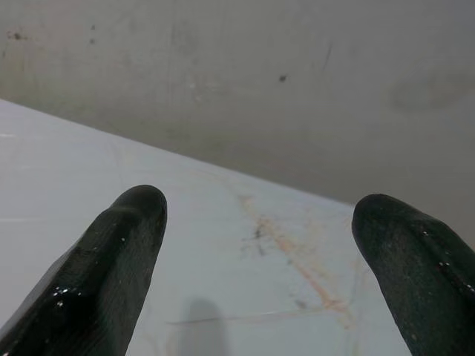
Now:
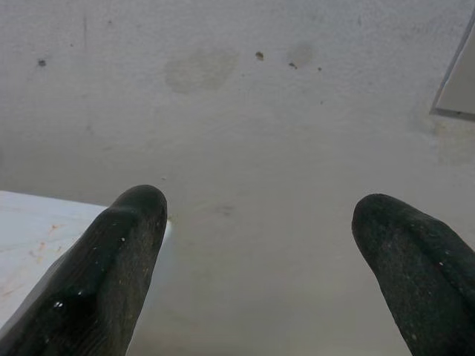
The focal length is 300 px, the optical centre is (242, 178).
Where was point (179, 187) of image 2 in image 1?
[388, 186]
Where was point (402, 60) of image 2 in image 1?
out of view
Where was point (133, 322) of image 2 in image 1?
on the gripper
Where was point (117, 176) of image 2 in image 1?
[325, 166]
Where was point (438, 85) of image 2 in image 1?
out of view
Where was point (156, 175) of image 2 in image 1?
[368, 171]
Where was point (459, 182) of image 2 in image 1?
out of view
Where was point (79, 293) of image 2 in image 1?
on the gripper
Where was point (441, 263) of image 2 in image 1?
on the gripper
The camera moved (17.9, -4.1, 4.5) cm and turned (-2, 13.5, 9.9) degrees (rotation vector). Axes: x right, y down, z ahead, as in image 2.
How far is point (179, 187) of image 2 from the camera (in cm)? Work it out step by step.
Same point in image 1: (388, 186)
Lens distortion: small
With the camera's turn undone = (388, 186) rotated by (2, -13.5, -9.9) degrees = (307, 158)
Disparity in x = 307 − 179 = 128 px
Pixels from centre = 307 − 242 = 65 px
Depth = (focal length × move right − pixels from centre × move ahead) ÷ disparity = (300 × 17.9 − 65 × 4.5) ÷ 128 = (5370 − 292.5) ÷ 128 = 5077.5 ÷ 128 = 39.7 cm
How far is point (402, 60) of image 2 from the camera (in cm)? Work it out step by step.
Same point in image 1: out of view, so can't triangulate
Estimated depth ≈ 29.6 cm
